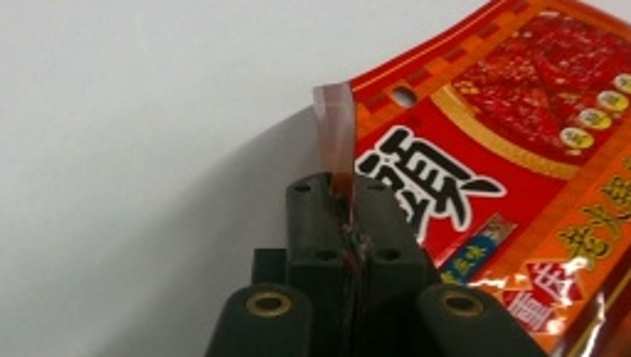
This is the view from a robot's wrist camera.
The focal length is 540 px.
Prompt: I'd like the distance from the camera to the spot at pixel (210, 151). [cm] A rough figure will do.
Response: 14 cm

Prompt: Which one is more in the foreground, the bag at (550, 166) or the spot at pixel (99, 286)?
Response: the spot at pixel (99, 286)

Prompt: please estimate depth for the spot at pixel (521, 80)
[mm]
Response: 167 mm

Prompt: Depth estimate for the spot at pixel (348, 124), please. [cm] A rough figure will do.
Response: 11 cm

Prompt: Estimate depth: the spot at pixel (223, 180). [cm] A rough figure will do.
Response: 14 cm

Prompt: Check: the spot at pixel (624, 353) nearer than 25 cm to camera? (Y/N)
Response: Y

